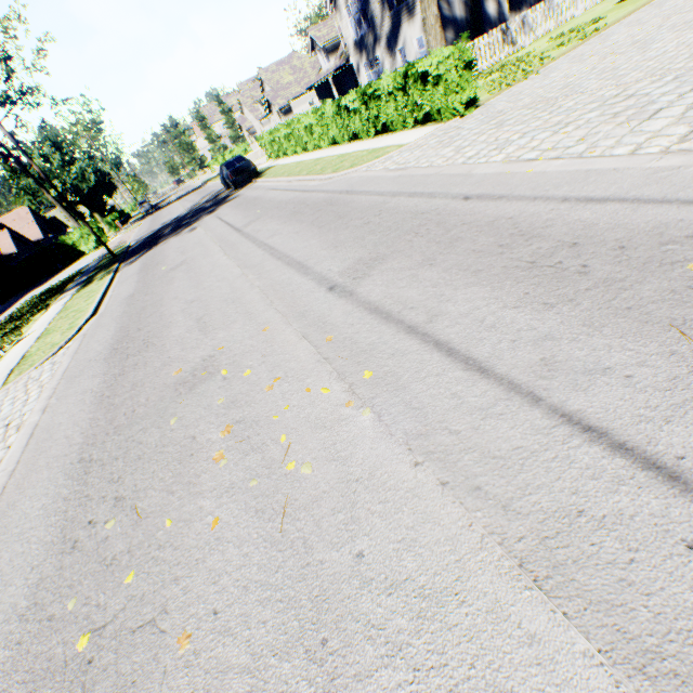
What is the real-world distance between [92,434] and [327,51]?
37.6 meters

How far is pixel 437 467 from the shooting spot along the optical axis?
2340 millimetres

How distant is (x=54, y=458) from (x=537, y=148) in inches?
345

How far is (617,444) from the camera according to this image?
199 centimetres

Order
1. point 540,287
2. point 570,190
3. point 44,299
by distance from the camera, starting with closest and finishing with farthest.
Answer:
1. point 540,287
2. point 570,190
3. point 44,299

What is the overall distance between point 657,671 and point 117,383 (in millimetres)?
6745

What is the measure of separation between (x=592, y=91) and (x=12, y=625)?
11.7m

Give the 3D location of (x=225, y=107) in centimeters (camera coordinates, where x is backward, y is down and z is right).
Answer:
(-7569, -5215, -2637)

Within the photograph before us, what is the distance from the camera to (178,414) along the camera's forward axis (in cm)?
426

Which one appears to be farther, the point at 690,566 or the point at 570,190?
the point at 570,190

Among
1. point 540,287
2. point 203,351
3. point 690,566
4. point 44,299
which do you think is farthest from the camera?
point 44,299

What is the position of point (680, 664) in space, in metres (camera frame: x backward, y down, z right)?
(-1.33, 1.22, 1.28)

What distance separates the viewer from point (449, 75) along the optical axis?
9.80 metres

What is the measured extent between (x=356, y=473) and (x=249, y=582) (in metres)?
0.98

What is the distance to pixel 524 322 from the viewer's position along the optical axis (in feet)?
9.87

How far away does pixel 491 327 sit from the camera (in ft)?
10.3

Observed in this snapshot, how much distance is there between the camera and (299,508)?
254 cm

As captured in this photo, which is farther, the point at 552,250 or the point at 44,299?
the point at 44,299

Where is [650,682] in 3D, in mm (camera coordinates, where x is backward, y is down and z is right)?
(-1323, 1284, 1160)

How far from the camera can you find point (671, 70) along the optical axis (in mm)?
6191

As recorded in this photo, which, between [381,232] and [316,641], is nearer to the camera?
[316,641]

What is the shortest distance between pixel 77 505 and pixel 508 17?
1233 inches

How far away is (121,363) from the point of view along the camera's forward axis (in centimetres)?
645
